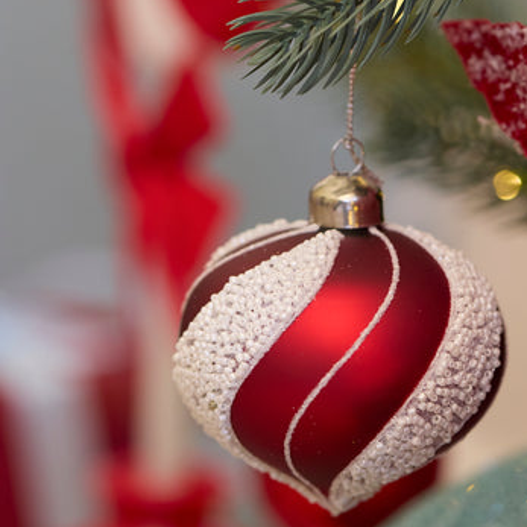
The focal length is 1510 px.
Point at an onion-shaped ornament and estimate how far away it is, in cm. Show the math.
Location: (339, 347)
Endpoints: (175, 368), (500, 325)
Size in the image = √((500 - 175)² + (368 - 325)²) = 328 px
Real size ≈ 7.4 cm
Distance = focal length · real size / size in the image = 1510 · 7.4 / 328 = 34.1 cm
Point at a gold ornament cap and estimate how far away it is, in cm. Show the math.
Location: (347, 198)
Endpoints: (310, 216), (378, 183)
Size in the image = √((378 - 310)² + (216 - 183)²) = 76 px
Real size ≈ 1.8 cm
Distance = focal length · real size / size in the image = 1510 · 1.8 / 76 = 35.8 cm
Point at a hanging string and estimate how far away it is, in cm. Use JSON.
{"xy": [350, 97], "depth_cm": 36.8}
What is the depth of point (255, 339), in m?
0.340
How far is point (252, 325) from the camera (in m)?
0.340
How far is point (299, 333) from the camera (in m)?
0.340
